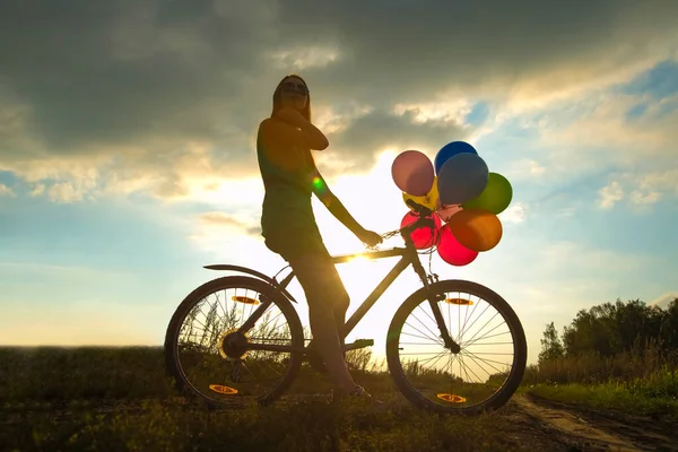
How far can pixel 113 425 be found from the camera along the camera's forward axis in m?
3.34

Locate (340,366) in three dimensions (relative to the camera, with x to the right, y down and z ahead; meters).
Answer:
(0.01, 1.20, 4.80)

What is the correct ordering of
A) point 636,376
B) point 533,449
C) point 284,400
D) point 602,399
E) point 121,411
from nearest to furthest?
point 533,449, point 121,411, point 284,400, point 602,399, point 636,376

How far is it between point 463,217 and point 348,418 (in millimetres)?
2555

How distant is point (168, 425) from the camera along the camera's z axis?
11.3 ft

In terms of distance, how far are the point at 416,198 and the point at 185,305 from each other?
3028 mm

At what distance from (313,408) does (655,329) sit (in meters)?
44.1

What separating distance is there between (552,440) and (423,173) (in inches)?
123

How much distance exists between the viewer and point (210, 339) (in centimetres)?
571

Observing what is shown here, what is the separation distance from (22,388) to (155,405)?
3194 mm

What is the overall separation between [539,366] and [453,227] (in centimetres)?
981

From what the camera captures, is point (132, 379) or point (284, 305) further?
point (132, 379)

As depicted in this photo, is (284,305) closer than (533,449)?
No

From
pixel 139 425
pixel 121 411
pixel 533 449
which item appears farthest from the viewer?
pixel 121 411

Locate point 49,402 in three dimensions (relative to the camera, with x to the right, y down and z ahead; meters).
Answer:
(-2.86, 1.75, 5.56)

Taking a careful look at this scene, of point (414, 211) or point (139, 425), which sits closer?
point (139, 425)

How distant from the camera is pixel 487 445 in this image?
3.70 m

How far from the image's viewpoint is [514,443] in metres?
4.03

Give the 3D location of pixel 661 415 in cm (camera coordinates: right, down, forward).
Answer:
(371, 218, 648)

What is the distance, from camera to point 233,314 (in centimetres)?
531

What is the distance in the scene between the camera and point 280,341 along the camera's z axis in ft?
17.3

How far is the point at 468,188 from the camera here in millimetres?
5871

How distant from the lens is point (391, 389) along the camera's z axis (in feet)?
27.1
